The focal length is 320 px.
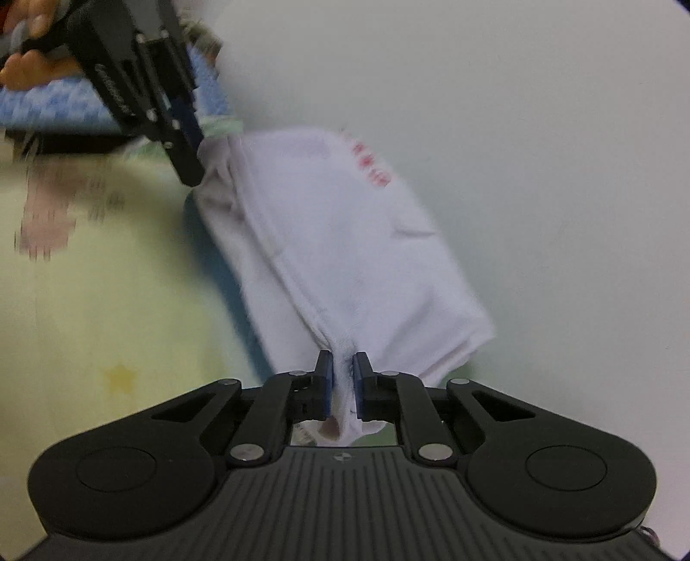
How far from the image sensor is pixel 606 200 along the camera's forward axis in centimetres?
23.4

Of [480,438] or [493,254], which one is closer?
[480,438]

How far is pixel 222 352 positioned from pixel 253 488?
6.48 inches

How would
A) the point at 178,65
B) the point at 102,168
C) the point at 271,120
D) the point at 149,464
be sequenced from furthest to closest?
1. the point at 271,120
2. the point at 102,168
3. the point at 178,65
4. the point at 149,464

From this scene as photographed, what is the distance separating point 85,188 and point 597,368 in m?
0.52

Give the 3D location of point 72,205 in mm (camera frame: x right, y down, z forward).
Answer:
(-217, -59, 182)

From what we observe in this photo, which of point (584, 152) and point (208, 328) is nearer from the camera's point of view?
point (208, 328)

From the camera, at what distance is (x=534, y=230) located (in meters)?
0.29

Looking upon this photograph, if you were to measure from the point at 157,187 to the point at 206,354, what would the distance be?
167mm

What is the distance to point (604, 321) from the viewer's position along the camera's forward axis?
0.805ft

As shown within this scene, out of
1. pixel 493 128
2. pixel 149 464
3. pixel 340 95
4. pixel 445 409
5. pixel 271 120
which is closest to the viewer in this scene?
pixel 149 464

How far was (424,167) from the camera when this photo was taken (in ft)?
1.22

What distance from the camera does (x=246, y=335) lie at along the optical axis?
0.21 m

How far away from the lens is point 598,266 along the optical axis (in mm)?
248

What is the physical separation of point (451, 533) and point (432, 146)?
1.293ft

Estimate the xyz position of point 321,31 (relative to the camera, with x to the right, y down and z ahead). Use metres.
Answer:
(-0.040, -0.443, 0.449)

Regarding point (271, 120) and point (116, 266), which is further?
point (271, 120)

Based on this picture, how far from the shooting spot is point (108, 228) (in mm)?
196

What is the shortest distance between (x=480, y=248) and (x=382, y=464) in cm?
32.5

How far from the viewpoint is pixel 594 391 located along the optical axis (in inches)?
9.87

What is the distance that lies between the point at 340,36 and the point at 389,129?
21.7cm

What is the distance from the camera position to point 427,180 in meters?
0.37

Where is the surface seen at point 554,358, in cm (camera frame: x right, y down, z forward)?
(22.7, 8.5, 28.4)
